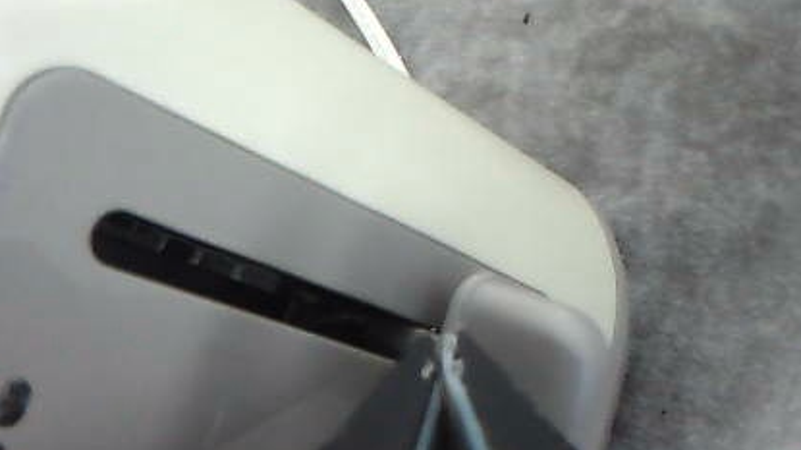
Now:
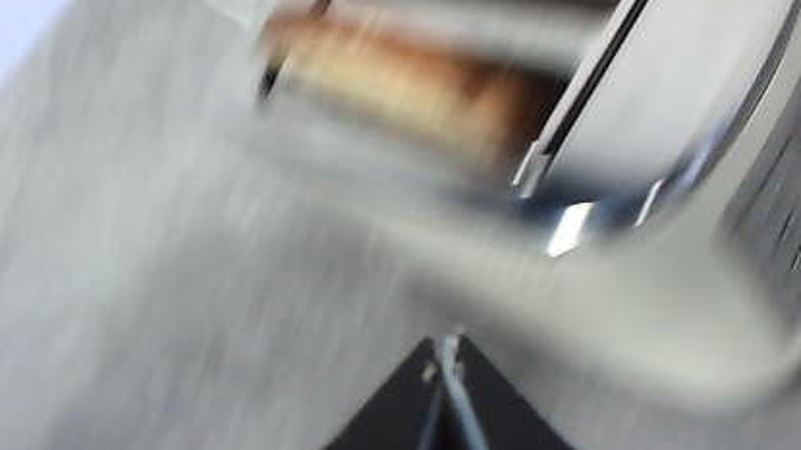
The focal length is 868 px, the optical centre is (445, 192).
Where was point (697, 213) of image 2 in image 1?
out of view
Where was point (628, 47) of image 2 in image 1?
out of view
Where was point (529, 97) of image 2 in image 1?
out of view
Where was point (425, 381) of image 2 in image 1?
on the gripper
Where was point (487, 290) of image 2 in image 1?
out of view
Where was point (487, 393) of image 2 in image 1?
on the gripper
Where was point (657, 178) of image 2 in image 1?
out of view
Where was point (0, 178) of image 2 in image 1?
out of view
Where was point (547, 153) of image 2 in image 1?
out of view
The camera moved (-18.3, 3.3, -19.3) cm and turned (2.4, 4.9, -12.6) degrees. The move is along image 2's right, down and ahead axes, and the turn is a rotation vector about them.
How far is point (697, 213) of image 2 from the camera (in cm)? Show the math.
In image 1: out of view, so can't triangulate
Estimated depth ≈ 26.5 cm
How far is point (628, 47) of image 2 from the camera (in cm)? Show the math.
In image 1: out of view, so can't triangulate
Estimated depth ≈ 28.5 cm
